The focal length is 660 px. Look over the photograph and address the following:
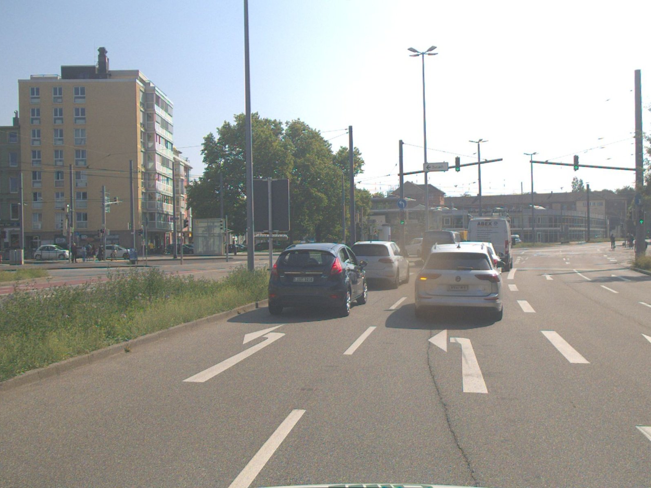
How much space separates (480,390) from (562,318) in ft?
21.8

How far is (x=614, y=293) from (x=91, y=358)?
615 inches

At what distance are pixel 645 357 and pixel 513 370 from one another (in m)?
2.19

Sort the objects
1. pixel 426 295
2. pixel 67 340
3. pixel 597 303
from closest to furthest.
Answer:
1. pixel 67 340
2. pixel 426 295
3. pixel 597 303

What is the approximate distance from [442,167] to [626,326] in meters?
28.5

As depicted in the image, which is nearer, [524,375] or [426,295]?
[524,375]

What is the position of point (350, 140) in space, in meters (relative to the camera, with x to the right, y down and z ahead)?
(1.33, -5.19, 34.59)

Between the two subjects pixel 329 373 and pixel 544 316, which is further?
pixel 544 316

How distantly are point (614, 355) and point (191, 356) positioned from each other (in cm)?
571

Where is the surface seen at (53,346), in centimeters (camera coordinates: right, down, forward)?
(-317, 113, 776)

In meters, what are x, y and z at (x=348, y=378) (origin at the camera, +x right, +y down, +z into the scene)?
(0.25, 1.41, 7.21)

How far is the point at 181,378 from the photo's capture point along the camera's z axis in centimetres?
742

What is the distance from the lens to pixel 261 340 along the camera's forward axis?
33.0 feet

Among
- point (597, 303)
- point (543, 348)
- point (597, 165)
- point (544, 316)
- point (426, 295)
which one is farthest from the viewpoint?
point (597, 165)

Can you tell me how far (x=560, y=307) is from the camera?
15056 millimetres

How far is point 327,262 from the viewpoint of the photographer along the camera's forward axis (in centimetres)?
1348

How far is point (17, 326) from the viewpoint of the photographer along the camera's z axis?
8.01 m

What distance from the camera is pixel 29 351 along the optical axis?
7.29 meters

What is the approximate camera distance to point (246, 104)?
1873 centimetres

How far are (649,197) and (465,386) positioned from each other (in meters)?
28.1

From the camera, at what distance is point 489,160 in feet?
129

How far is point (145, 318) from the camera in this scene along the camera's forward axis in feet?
34.7

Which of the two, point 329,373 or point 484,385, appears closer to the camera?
point 484,385
